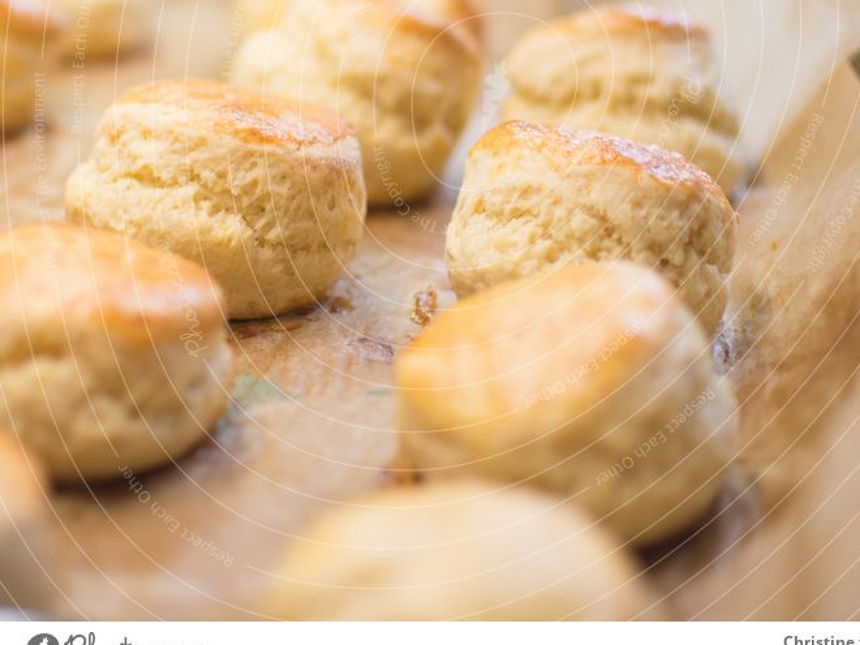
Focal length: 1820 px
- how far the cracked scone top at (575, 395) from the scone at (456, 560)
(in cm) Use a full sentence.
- Measured point to point, the cracked scone top at (575, 395) and the scone at (456, 560) are 4.0 centimeters apart.
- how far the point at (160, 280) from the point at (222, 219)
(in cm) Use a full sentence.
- Measured point to point, the point at (160, 280) and the point at (222, 219) are 5.7 centimeters apart.
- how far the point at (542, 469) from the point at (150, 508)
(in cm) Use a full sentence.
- Measured point to point, the point at (542, 469) and the point at (150, 508) are 7.6 centimeters apart.
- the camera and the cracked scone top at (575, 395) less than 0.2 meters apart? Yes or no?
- no
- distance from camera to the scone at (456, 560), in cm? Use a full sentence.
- Measured from the camera, the scone at (456, 560) is 30.3 centimeters away.
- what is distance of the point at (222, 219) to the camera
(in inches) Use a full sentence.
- The point at (222, 219) appears at a camera distance of 16.3 inches.
